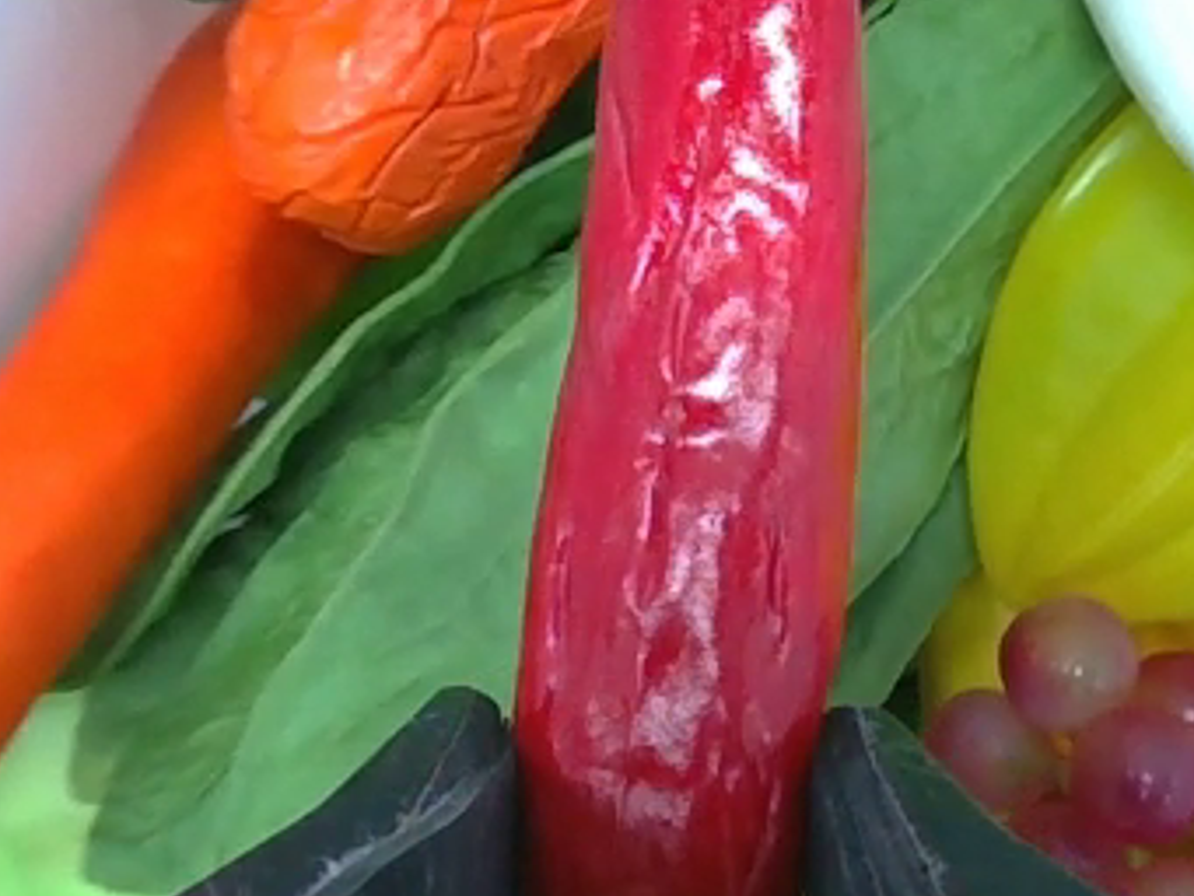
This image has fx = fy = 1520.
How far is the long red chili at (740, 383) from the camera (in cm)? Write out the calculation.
Real size ≈ 2.5 cm
Endpoints: (569, 363), (858, 397)
Size in pixels = √((858 − 569)² + (397 − 363)²) = 291 px
Depth = focal length × real size / size in pixels = 1520 × 2.5 / 291 = 13.1 cm
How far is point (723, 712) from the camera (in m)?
0.124
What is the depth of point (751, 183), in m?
0.126
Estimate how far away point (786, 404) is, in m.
0.126
